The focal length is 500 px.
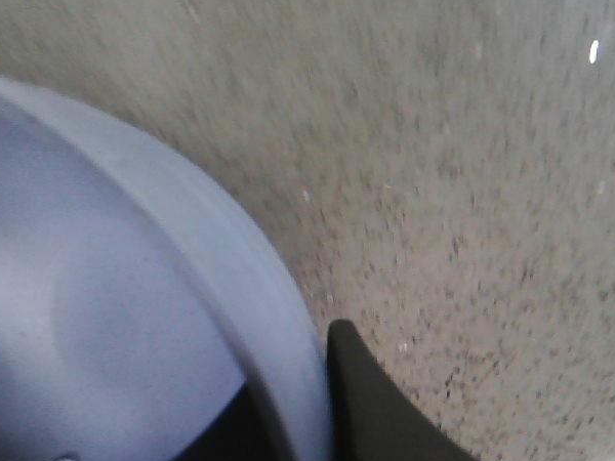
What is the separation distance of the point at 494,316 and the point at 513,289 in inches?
0.61

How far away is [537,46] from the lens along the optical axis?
263 mm

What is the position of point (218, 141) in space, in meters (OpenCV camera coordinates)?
(-0.048, -0.048, 0.272)

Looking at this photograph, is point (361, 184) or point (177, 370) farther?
point (361, 184)

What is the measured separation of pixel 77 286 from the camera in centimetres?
16.1

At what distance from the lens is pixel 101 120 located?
0.12m

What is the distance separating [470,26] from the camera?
272mm

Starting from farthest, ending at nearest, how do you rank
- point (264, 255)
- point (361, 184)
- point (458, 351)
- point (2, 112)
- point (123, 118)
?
point (123, 118) → point (361, 184) → point (458, 351) → point (2, 112) → point (264, 255)

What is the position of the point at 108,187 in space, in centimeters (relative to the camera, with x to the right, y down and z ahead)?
(-5.5, -1.2, 13.9)

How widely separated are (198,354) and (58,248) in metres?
0.05

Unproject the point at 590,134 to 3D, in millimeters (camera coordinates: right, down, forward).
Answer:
(140, -47, 247)

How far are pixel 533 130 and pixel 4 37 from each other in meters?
0.32

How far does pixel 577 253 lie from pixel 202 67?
22.0cm

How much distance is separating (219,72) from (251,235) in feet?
0.67

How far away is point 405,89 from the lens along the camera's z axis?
26.7cm

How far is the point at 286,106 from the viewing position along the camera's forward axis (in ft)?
0.90

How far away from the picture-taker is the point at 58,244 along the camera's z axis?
15.3 cm

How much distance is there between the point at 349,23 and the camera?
283 millimetres

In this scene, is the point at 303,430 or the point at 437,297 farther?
the point at 437,297

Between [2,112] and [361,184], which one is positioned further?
[361,184]

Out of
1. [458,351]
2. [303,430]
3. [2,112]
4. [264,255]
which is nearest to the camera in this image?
[303,430]

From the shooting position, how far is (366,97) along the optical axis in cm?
26.9

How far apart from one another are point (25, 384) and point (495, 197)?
0.692ft
